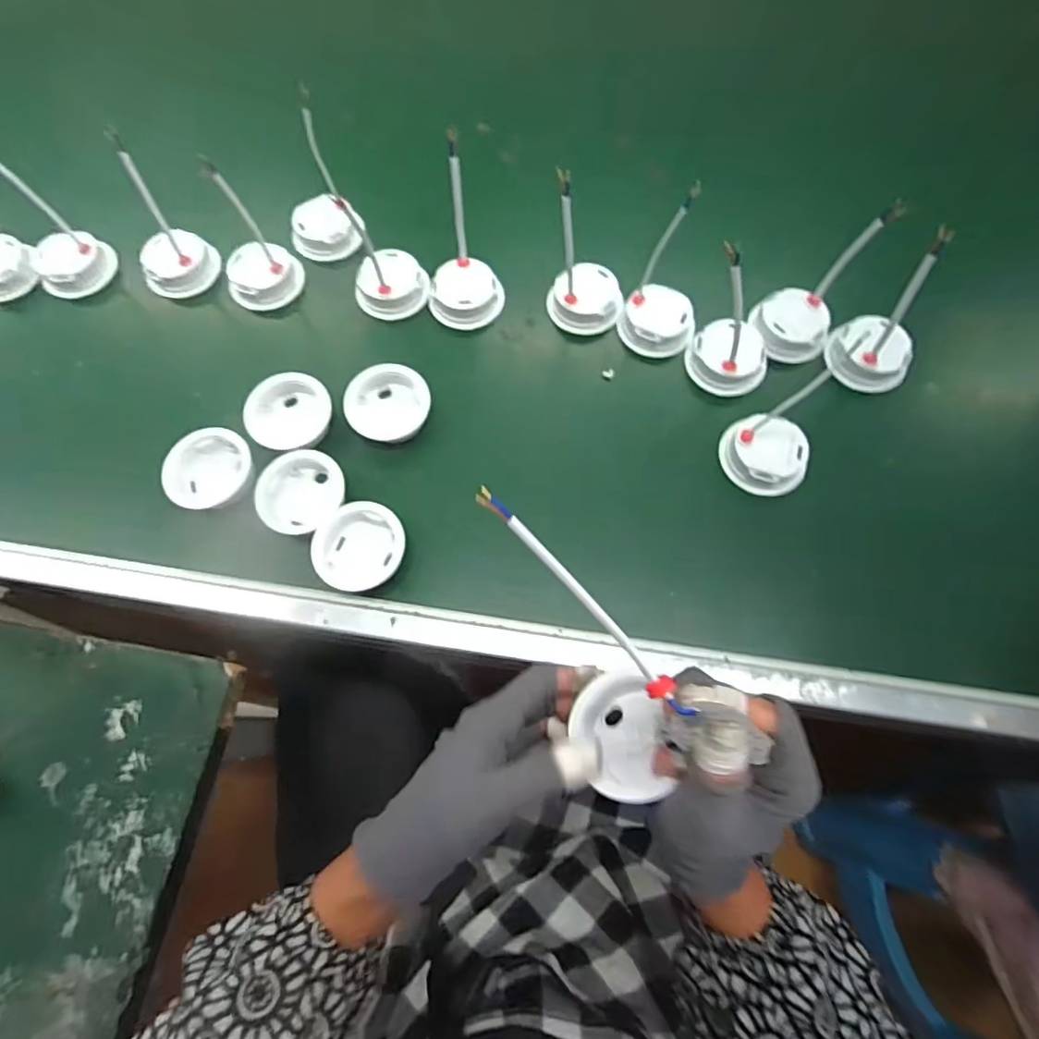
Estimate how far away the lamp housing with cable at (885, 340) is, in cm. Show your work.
Edge pixels: (822, 359), (953, 233)
Actual size ≈ 15.3 cm
Size in the image = √((953 - 822)² + (359 - 233)²) = 182 px
Focal length ≈ 560 px
Depth = focal length × actual size / size in the image = 560 × 15.3 / 182 = 47.1 cm
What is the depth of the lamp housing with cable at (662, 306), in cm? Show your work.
Edge pixels: (701, 184), (619, 340)
Actual size ≈ 15.2 cm
Size in the image = √((701 - 619)² + (340 - 184)²) = 176 px
Depth = focal length × actual size / size in the image = 560 × 15.2 / 176 = 48.4 cm
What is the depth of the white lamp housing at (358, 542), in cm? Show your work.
Edge pixels: (309, 547), (406, 547)
Actual size ≈ 7.8 cm
Size in the image = 406 - 309 = 97 px
Depth = focal length × actual size / size in the image = 560 × 7.8 / 97 = 45.0 cm
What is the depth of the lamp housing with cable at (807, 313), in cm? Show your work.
Edge pixels: (748, 322), (903, 207)
Actual size ≈ 16.4 cm
Size in the image = √((903 - 748)² + (322 - 207)²) = 193 px
Depth = focal length × actual size / size in the image = 560 × 16.4 / 193 = 47.6 cm
